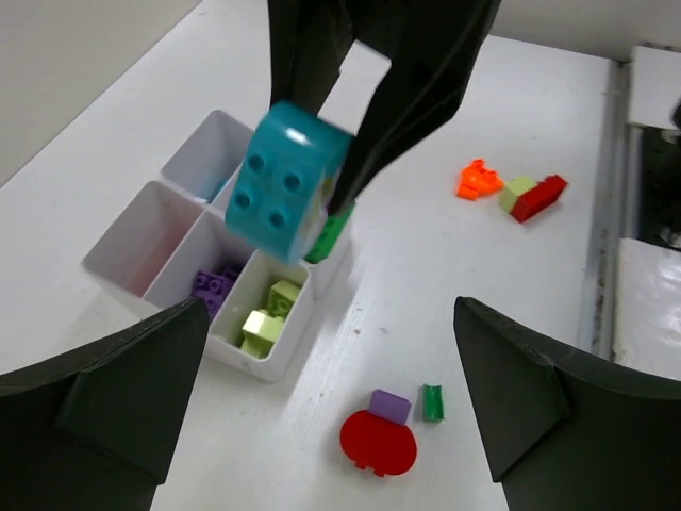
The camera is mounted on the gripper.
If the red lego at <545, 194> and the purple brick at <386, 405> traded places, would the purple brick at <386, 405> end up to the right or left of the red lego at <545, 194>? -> right
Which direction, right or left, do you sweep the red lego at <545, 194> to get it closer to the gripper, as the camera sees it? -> left
